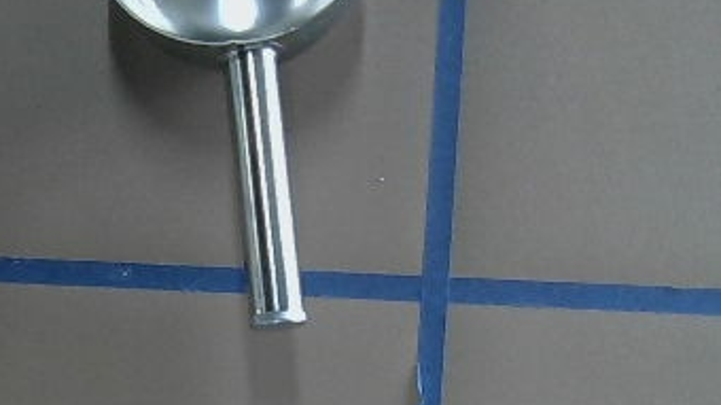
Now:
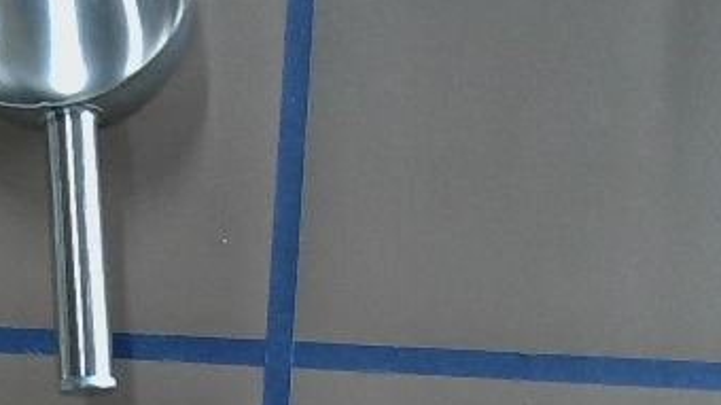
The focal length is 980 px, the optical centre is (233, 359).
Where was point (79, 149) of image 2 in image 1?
[262, 88]
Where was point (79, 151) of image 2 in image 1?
[262, 90]
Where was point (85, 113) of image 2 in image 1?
[267, 51]
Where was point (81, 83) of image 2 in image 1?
[251, 20]
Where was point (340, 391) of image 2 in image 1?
[495, 325]
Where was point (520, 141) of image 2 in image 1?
[672, 81]
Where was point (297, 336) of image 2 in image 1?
[453, 272]
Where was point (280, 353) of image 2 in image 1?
[437, 288]
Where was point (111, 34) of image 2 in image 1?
out of view
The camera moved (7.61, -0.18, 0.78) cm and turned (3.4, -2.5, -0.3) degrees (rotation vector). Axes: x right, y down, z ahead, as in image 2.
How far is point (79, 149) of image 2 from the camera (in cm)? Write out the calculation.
In image 1: (262, 88)
Lens distortion: small
Corrected for the turn = (262, 88) rotated by (-3.4, 2.5, 0.3) degrees = (305, 149)
Parallax in x = 305 − 79 = 226 px
Pixels from centre = 305 − 233 = 72 px
Depth = (focal length × move right − pixels from centre × move ahead) ÷ parallax = (980 × 7.61 − 72 × 0.78) ÷ 226 = (7457.8 − 56.16) ÷ 226 = 7401.64 ÷ 226 = 32.8 cm
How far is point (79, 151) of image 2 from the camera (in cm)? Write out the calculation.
In image 1: (262, 90)
Lens distortion: small
Corrected for the turn = (262, 90) rotated by (-3.4, 2.5, 0.3) degrees = (305, 151)
Parallax in x = 305 − 79 = 226 px
Pixels from centre = 305 − 233 = 72 px
Depth = (focal length × move right − pixels from centre × move ahead) ÷ parallax = (980 × 7.61 − 72 × 0.78) ÷ 226 = (7457.8 − 56.16) ÷ 226 = 7401.64 ÷ 226 = 32.8 cm
